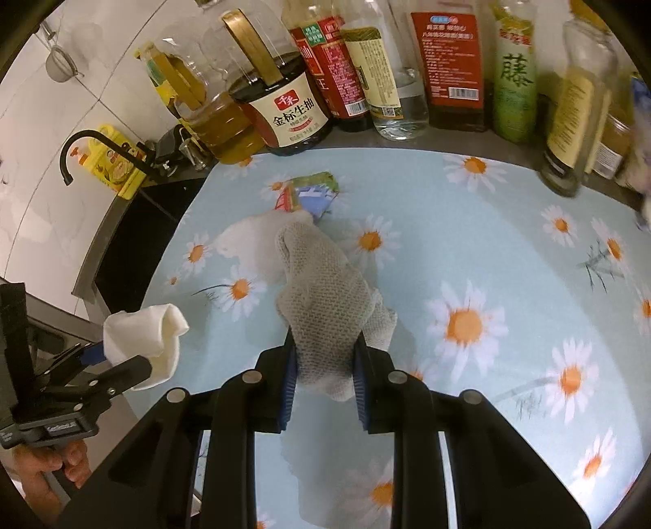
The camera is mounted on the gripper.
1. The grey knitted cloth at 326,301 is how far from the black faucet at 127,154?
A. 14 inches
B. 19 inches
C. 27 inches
C
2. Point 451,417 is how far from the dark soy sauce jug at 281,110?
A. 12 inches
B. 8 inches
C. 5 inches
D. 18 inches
A
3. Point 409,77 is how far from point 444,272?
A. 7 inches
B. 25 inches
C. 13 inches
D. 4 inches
A
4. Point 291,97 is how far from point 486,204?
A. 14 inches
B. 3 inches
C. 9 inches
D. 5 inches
C
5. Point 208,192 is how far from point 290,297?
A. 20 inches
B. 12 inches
B
